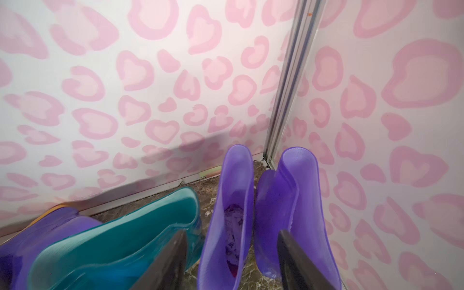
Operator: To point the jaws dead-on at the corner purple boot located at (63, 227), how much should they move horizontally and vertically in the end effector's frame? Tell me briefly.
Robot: It's 33.2 cm left and 19.0 cm down.
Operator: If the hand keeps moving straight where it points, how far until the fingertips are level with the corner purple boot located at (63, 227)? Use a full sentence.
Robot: Along the tool axis, the corner purple boot located at (63, 227) sits beyond the tool tip by 15.5 cm.
